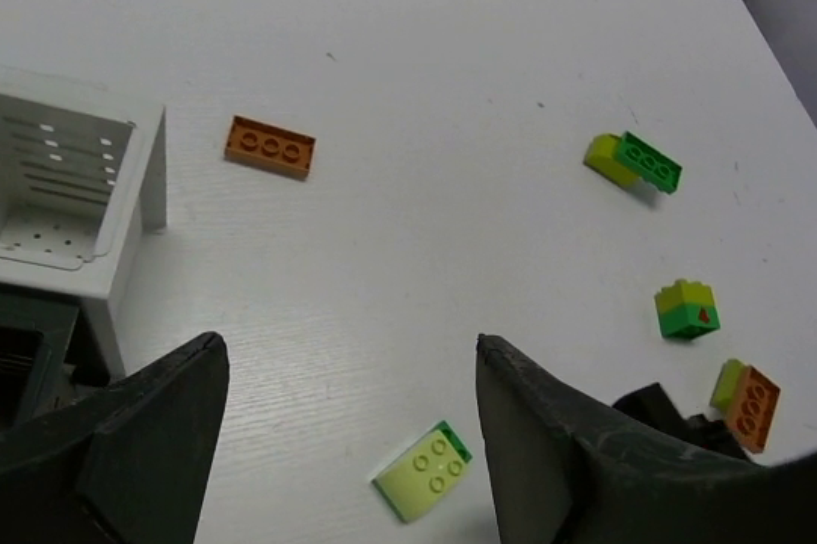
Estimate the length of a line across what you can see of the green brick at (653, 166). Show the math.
True size ≈ 6.5 cm
Edges: (619, 144), (677, 182)
Apparent size = √((677 - 619)² + (182 - 144)²) = 69 px
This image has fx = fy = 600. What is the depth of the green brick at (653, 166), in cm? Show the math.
Distance = focal length × true size / apparent size = 600 × 6.5 / 69 = 56.5 cm
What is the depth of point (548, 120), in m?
0.562
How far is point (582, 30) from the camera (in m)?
0.632
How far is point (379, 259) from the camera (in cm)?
44.7
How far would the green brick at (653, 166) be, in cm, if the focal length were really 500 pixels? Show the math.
Distance = focal length × true size / apparent size = 500 × 6.5 / 69 = 47.1 cm
